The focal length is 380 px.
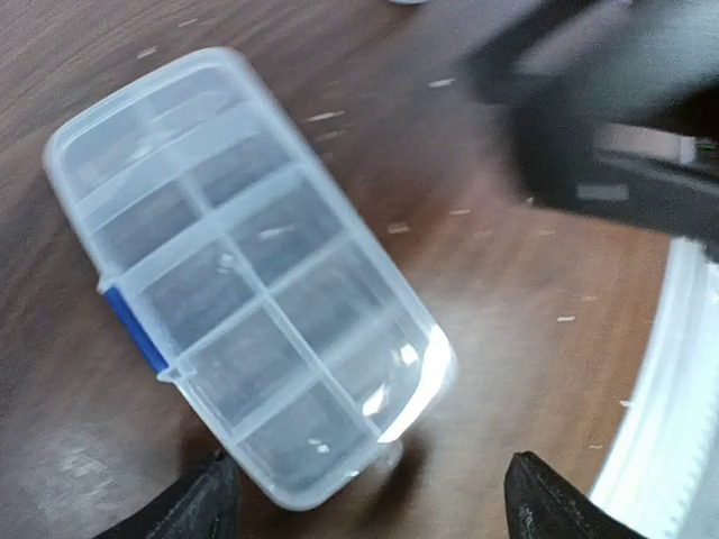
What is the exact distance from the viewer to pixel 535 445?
13.6 centimetres

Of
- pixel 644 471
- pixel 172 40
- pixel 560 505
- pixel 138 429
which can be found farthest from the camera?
pixel 644 471

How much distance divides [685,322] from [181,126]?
1.000 feet

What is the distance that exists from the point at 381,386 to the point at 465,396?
0.033m

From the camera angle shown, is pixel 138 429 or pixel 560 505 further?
pixel 138 429

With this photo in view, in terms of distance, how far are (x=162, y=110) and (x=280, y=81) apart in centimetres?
4.5

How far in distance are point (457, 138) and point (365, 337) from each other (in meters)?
0.091

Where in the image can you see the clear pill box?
[247, 281]

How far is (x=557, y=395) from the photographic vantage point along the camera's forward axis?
0.472 ft

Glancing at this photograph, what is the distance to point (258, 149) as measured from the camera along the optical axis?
11.9 centimetres

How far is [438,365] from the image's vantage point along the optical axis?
4.99 inches

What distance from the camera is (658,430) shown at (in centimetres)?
16.9

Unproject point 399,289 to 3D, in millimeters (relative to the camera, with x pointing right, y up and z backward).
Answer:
(10, -3, -127)

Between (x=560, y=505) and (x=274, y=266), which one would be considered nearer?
(x=560, y=505)

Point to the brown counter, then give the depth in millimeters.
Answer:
(504,292), 142 millimeters

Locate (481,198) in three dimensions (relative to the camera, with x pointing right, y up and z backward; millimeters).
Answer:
(45, 33, -147)

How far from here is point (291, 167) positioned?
0.122 meters

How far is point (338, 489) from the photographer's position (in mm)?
108

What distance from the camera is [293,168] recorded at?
0.122 metres
